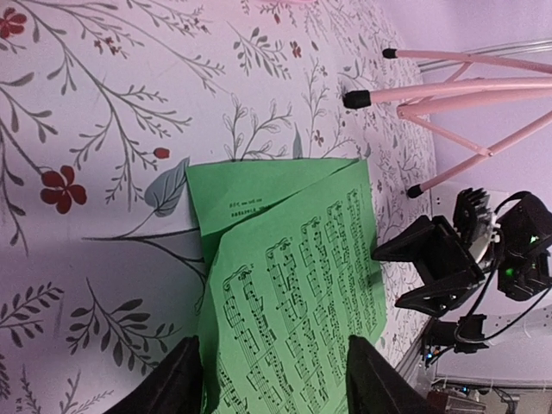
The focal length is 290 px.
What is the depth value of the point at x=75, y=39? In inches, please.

I'd estimate 3.7 in.

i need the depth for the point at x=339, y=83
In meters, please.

Close to 0.284 m.

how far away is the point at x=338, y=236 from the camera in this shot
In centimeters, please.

I'd estimate 24.9 cm.

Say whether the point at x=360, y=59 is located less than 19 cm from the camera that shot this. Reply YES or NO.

NO

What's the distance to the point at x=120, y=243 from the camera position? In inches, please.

The camera is 4.3 in from the point at x=120, y=243.

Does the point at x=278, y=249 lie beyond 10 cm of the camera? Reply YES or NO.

YES

